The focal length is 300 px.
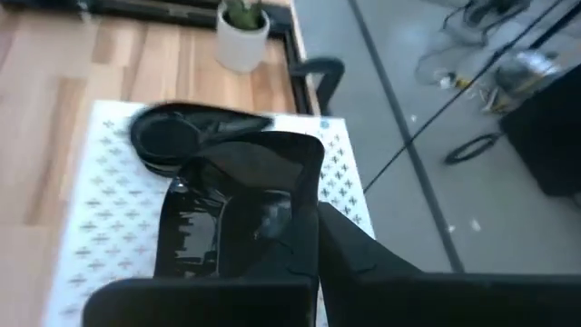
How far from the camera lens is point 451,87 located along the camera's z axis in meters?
2.20

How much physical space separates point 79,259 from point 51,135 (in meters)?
0.24

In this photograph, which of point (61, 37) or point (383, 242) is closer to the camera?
point (61, 37)

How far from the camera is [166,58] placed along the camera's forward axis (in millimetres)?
443

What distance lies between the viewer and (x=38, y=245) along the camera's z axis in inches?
11.25

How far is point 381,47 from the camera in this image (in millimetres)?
2206

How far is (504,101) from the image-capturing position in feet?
7.25

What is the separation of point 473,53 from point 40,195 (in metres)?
3.11

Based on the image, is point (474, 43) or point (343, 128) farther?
point (474, 43)

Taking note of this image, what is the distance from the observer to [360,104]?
181.7 cm

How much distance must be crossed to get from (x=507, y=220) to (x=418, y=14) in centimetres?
195.7

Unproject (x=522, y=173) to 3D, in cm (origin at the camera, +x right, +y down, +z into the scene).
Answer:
(154.9, 5.2, 192.0)

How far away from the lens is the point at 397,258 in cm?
6.6

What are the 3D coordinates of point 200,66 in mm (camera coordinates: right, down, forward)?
(-136, -154, 455)

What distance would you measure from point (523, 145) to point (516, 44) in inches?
52.27

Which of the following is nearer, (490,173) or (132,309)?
(132,309)

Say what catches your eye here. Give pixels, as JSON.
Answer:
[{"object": "lobed plate", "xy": [241, 218]}]

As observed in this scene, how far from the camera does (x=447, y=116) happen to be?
78.78 inches
